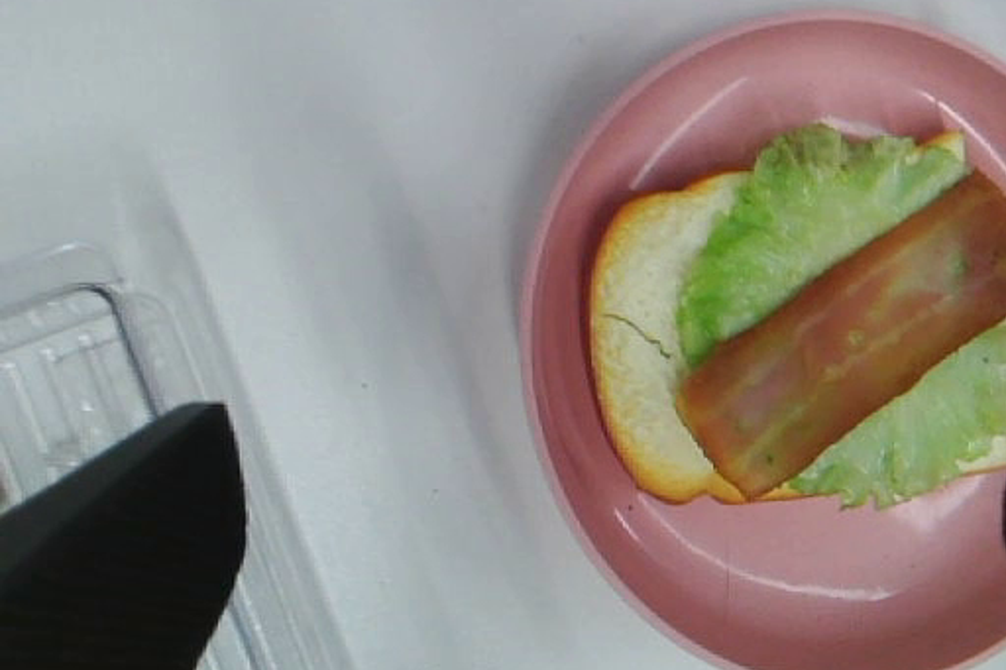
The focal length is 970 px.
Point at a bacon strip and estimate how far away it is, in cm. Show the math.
Position in the image: (792, 382)
Edge pixels: (821, 276), (903, 392)
Span in the image = √((903 − 821)² + (392 − 276)²) = 142 px
Real span ≈ 4.4 cm
Depth = focal length × real span ÷ span in the image = 970 × 4.4 ÷ 142 = 30.1 cm
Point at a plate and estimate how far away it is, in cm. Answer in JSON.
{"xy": [806, 596], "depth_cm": 31.7}
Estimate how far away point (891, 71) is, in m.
0.32
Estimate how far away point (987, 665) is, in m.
0.34
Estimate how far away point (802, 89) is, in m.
0.32
